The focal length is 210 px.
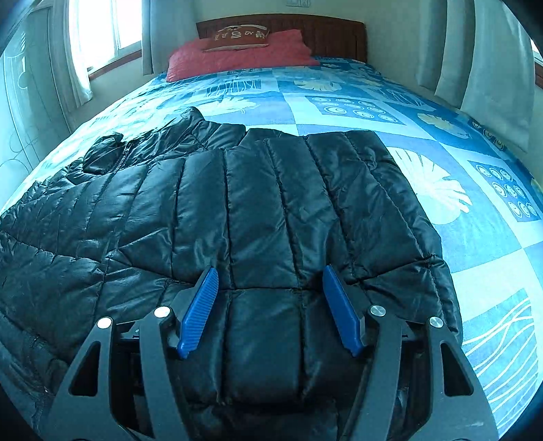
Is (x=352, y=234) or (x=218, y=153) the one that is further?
(x=218, y=153)

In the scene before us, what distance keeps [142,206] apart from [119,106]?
0.83 m

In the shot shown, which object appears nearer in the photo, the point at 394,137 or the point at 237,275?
the point at 237,275

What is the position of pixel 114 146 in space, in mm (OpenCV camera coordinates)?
(-222, -103, 224)

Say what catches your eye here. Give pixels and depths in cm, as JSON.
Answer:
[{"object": "bed", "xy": [339, 99], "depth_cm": 37.3}, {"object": "red pillow", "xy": [236, 56], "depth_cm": 79.3}, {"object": "black padded jacket", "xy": [254, 202], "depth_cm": 14.3}]

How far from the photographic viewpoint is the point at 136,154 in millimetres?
212

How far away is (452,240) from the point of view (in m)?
0.13

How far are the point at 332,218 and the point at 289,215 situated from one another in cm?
2.8

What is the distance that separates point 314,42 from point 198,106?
118.4 cm

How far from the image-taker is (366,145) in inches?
6.66

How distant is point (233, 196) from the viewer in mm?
148

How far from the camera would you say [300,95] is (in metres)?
0.39

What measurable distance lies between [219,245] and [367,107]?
1.298ft

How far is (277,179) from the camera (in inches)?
6.10

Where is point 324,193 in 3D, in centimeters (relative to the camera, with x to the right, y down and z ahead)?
(3.7, -1.9, 14.4)

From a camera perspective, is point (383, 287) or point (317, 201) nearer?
point (383, 287)

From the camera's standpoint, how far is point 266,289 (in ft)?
0.36

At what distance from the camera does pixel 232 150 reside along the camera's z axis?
18.2 cm
